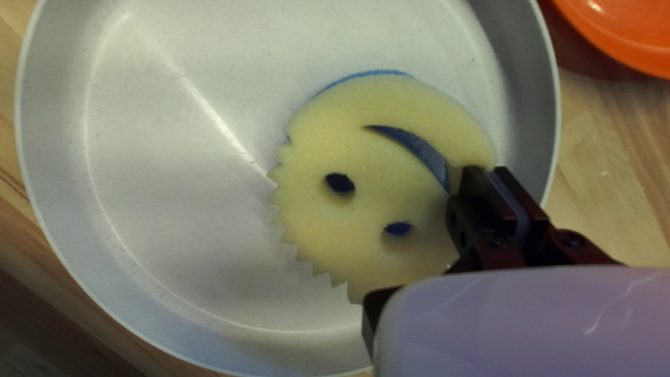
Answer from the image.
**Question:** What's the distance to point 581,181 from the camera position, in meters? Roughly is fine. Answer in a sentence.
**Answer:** The distance from the camera to point 581,181 is 0.22 meters.

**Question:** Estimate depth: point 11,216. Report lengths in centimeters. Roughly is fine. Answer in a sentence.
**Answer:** The depth of point 11,216 is 20 centimeters.

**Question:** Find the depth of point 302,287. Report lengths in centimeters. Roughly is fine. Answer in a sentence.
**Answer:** The depth of point 302,287 is 22 centimeters.

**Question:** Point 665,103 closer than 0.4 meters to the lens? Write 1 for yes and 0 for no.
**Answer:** 1

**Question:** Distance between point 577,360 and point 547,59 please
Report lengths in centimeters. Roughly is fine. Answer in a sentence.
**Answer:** The estimated distance from point 547,59 to point 577,360 is 15 centimeters.

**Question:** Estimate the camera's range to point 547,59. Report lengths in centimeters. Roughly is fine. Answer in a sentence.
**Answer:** The camera is separated from point 547,59 by 17 centimeters.

